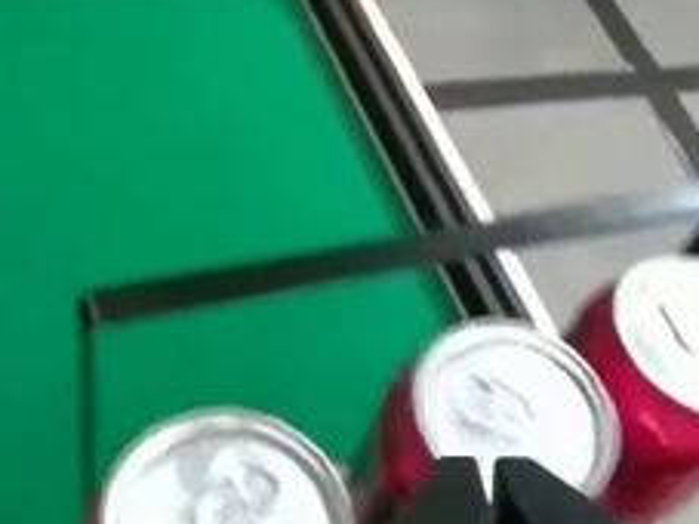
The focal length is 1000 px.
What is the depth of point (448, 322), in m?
0.480
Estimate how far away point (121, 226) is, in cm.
46.3
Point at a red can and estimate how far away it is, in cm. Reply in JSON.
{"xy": [500, 396], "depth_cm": 25.9}
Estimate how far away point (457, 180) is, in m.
0.520
